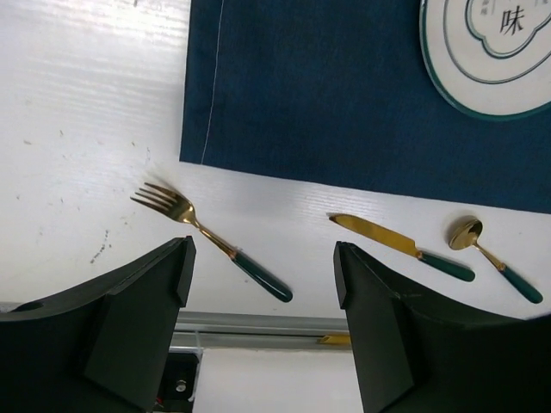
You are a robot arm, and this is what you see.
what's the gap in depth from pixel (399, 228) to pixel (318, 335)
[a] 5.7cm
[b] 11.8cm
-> [a] 5.7cm
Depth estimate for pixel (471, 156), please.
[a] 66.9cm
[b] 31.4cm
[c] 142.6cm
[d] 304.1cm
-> [b] 31.4cm
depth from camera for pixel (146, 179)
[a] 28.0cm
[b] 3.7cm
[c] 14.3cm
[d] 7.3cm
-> [a] 28.0cm
